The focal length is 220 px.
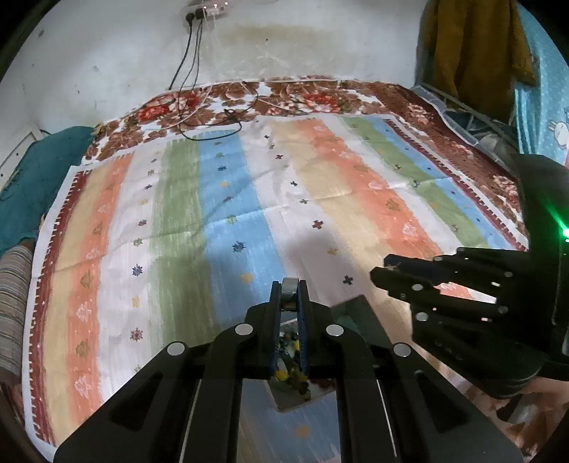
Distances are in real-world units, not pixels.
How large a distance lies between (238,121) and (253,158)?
24.8cm

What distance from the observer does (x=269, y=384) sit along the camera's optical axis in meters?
0.19

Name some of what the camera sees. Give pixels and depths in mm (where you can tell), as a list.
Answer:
- grey metal ring (289, 293)
- striped multicoloured cloth (249, 214): 386 mm
- floral bedspread (285, 96): 729 mm

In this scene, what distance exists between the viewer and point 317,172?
47.3cm

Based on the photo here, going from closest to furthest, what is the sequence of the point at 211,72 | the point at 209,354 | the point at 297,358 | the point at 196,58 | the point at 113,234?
the point at 209,354, the point at 297,358, the point at 113,234, the point at 196,58, the point at 211,72

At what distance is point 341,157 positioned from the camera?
1.726ft

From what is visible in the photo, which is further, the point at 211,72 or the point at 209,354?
the point at 211,72

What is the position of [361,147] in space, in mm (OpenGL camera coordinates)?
(213, 253, -576)

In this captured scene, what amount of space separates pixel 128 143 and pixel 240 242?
1.958ft

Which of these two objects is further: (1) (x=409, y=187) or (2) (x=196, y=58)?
(2) (x=196, y=58)

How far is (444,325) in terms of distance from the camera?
0.08m

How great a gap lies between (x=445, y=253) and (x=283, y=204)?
338 millimetres

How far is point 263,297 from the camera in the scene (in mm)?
294

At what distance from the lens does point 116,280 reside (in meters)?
0.28

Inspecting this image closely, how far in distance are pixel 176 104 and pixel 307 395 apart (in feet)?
3.17

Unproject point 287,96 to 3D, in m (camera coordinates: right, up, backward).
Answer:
(-0.005, 0.538, -0.730)

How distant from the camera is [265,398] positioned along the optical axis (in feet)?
0.67

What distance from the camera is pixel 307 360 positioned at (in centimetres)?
6.6
